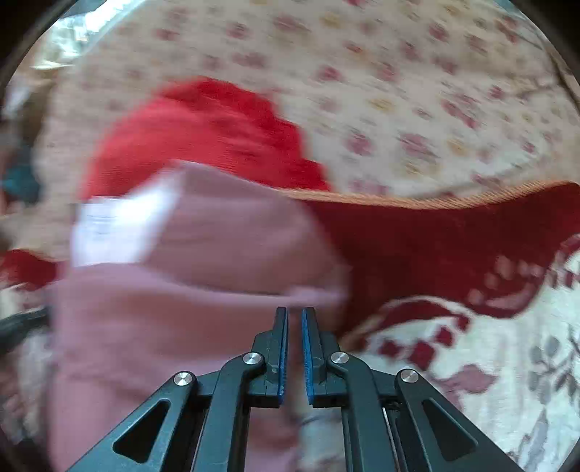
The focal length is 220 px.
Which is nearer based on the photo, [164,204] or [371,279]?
[164,204]

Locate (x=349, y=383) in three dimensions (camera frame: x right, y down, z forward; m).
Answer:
(0.018, 0.038, 0.059)

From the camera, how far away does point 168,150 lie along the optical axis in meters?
0.168

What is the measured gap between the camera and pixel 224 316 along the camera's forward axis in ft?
0.471

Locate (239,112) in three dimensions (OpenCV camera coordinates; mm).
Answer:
(-54, -151, 194)

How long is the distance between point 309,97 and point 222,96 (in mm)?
104

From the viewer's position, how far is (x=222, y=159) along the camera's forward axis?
172mm

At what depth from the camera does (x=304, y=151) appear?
0.218 metres

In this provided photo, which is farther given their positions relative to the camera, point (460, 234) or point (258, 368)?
point (460, 234)

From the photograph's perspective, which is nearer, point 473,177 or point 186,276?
point 186,276

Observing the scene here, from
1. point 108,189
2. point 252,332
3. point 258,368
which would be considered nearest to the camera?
point 258,368

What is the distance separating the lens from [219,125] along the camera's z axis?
0.177 meters

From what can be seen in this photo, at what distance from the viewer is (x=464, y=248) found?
0.645 feet

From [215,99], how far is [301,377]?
0.877 feet

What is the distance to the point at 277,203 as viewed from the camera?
0.161 metres

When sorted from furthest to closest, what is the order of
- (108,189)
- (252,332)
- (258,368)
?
(108,189)
(252,332)
(258,368)

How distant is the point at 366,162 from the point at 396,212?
6.3 centimetres

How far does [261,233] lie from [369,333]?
0.128 m

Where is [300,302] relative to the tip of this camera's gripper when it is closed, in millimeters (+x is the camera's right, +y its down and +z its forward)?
(5, -4, 28)

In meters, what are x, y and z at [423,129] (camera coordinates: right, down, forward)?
(0.154, -0.148, 0.197)

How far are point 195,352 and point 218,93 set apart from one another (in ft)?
0.902

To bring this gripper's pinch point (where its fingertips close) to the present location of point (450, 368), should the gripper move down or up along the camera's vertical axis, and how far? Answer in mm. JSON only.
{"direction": "down", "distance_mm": 66}

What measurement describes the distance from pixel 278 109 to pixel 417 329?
0.915 feet

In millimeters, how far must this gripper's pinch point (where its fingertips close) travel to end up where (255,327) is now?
32

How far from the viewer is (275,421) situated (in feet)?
0.403

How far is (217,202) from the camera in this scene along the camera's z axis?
0.522 feet

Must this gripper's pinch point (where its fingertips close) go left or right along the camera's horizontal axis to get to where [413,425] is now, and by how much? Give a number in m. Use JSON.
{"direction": "right", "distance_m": 0.031}
